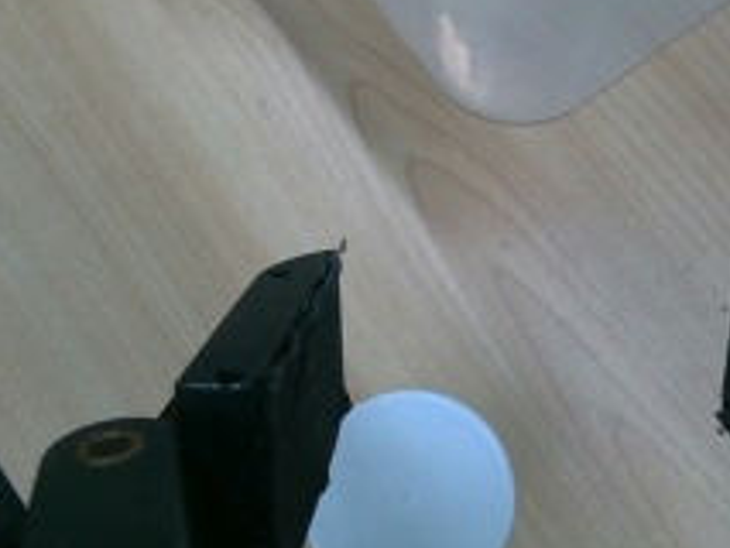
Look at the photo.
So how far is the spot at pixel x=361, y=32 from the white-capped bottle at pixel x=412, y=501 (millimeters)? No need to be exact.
133 mm.

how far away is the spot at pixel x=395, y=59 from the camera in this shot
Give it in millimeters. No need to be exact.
210 mm.

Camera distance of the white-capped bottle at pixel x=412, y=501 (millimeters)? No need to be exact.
142 mm.

